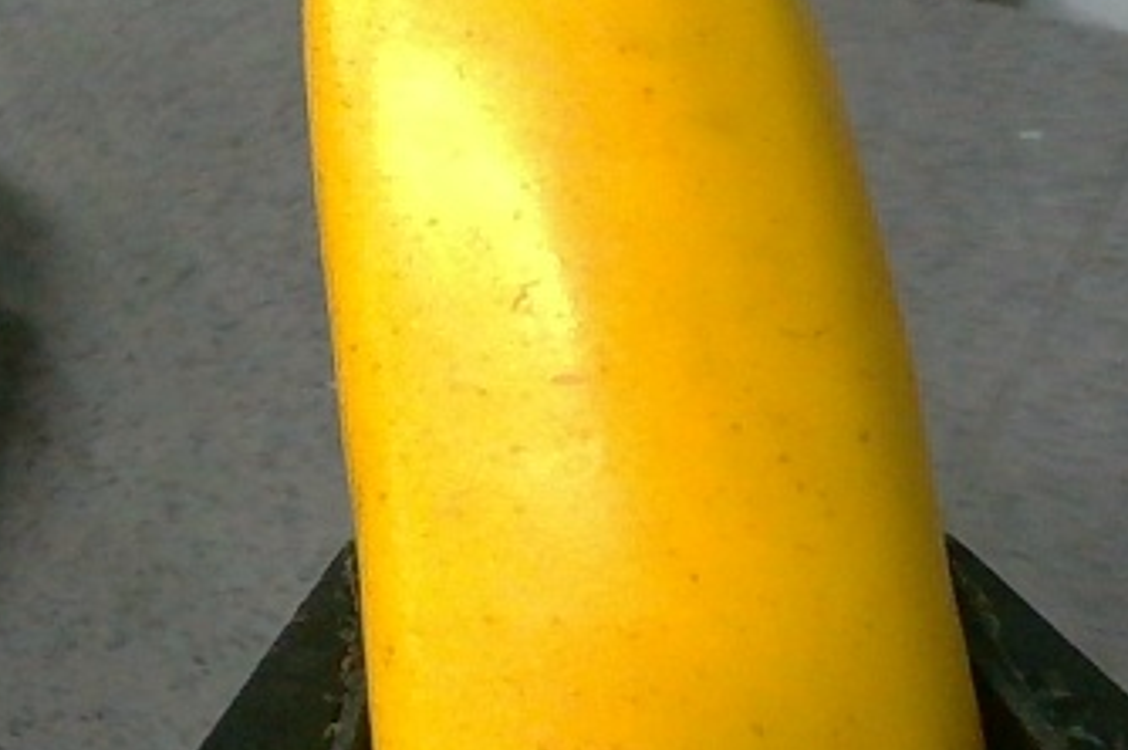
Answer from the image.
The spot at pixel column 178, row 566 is 0 cm above the work surface.
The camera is 27 cm above the work surface.
